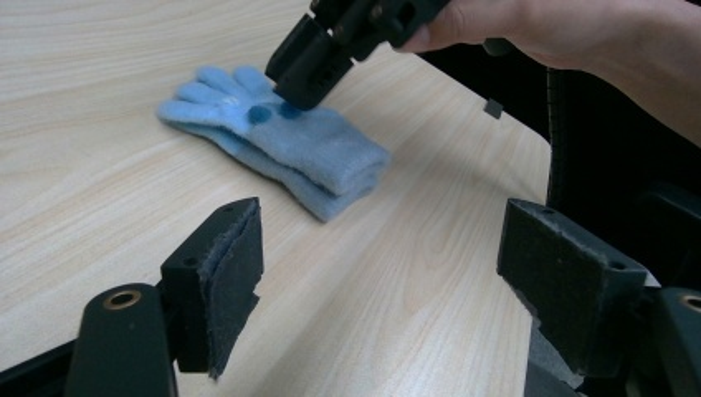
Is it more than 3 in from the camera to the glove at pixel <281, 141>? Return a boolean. True
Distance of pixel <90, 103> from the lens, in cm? Around 19.6 cm.
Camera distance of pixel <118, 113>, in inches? Around 7.9 in.
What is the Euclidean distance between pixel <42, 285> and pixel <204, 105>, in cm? Around 12.0 cm.
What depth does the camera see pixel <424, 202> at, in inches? Around 10.0 in.
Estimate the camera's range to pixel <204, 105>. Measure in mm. Around 209 mm.
